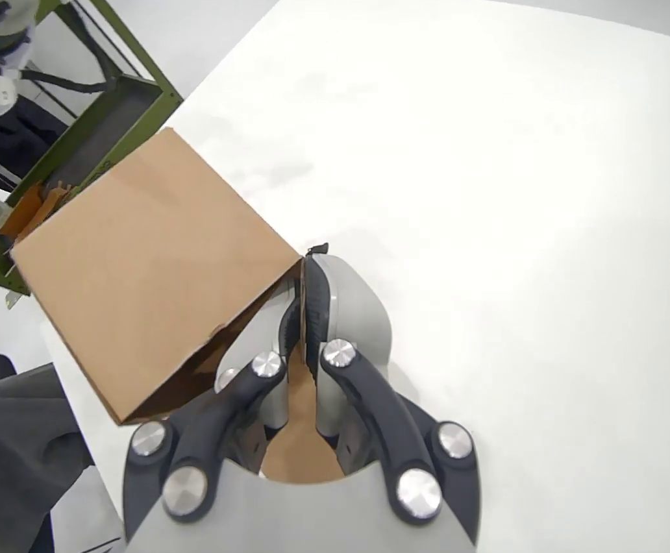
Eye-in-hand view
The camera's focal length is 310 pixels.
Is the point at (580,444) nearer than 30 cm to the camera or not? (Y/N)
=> Y
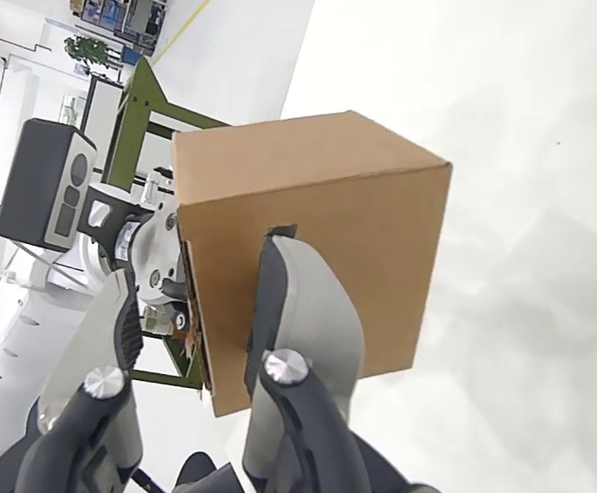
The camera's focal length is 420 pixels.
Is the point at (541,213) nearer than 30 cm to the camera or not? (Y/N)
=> Y
